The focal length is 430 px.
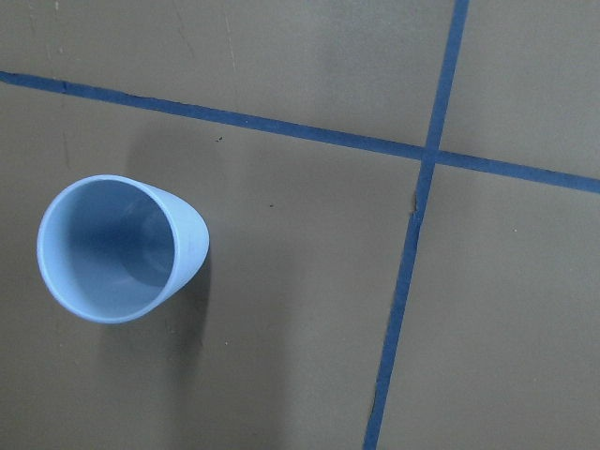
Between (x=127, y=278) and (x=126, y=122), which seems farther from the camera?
(x=126, y=122)

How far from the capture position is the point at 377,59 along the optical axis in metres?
0.322

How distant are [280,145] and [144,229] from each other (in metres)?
0.119

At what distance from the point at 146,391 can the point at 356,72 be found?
0.954 feet

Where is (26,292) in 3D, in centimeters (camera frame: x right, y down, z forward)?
(-21.6, 5.4, 34.0)

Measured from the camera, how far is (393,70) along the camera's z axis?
0.321 metres

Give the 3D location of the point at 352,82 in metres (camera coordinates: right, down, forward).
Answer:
(0.039, -0.106, 0.323)

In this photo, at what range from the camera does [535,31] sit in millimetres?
315

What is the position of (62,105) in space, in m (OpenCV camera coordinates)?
(-0.186, -0.092, 0.336)

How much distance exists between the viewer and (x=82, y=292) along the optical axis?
0.249m

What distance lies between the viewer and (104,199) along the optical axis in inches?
10.46

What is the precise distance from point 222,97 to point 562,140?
0.252 meters

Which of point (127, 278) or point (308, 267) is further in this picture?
point (308, 267)

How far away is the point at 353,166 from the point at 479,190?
94 millimetres

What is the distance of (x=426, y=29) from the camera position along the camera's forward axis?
1.049 ft

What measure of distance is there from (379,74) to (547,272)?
0.191m

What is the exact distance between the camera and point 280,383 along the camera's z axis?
0.328m

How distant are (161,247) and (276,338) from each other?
11.1cm

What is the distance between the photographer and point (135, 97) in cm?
33.3

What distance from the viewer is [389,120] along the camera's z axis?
0.322m
